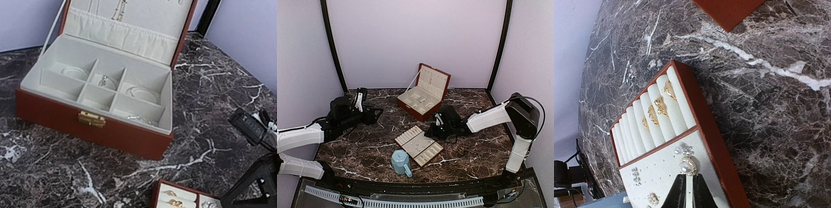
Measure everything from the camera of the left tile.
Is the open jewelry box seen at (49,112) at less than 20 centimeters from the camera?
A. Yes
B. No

B

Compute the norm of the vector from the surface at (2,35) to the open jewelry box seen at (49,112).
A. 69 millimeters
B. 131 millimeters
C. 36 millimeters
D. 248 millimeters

D

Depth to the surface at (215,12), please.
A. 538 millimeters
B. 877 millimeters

B

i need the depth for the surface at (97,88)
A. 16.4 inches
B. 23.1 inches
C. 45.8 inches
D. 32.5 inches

A

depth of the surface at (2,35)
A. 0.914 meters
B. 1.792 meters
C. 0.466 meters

C

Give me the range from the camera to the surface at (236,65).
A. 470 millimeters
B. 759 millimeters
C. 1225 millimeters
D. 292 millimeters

B

